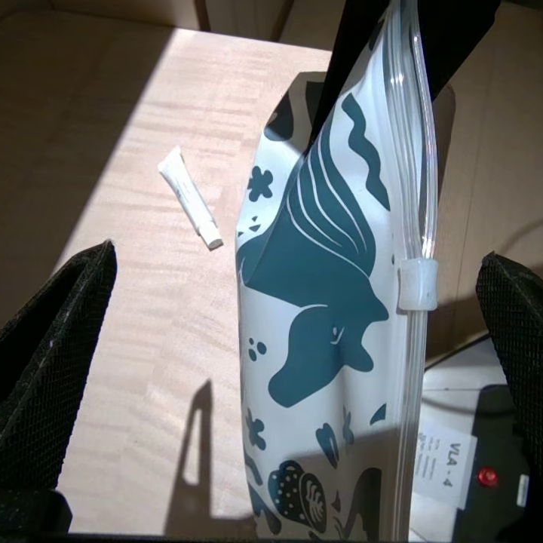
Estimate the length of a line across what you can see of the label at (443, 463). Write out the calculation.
Actual span ≈ 10.2 cm
Edge pixels: (436, 500), (450, 429)
Span in pixels = √((450 − 436)² + (500 − 429)²) = 72 px
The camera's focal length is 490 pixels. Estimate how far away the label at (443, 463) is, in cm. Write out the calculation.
Depth = focal length × actual span ÷ span in pixels = 490 × 10.2 ÷ 72 = 69.4 cm
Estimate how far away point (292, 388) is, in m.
0.155
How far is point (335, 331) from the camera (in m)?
0.141
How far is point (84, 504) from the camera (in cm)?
24.7
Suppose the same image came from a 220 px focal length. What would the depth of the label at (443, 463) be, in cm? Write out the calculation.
Depth = focal length × actual span ÷ span in pixels = 220 × 10.2 ÷ 72 = 31.2 cm
